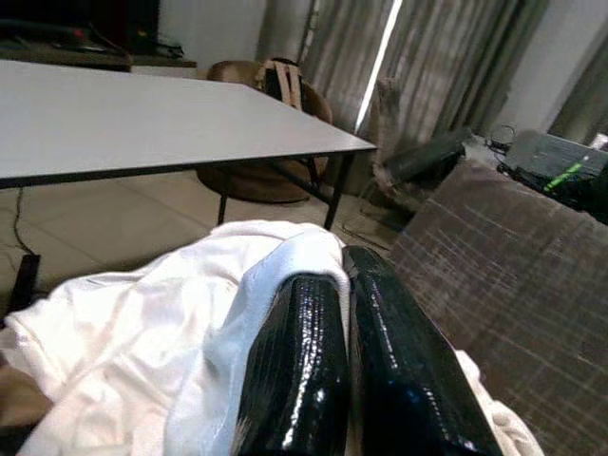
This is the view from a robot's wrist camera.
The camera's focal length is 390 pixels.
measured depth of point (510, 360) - 0.482 metres
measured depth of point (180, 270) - 0.370 metres
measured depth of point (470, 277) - 0.539 metres
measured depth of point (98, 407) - 0.229 metres
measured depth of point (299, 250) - 0.088 metres
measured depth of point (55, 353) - 0.289 metres
